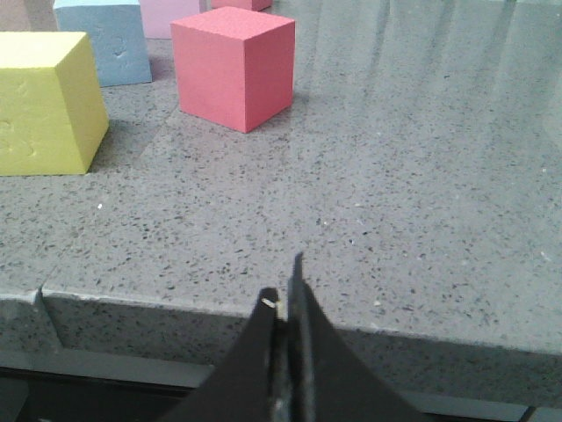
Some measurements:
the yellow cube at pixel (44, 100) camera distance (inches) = 9
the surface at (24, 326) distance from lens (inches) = 7
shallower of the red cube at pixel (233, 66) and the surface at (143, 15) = red cube at pixel (233, 66)
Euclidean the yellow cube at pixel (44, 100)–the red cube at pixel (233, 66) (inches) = 4
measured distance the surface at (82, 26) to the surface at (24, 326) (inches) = 9
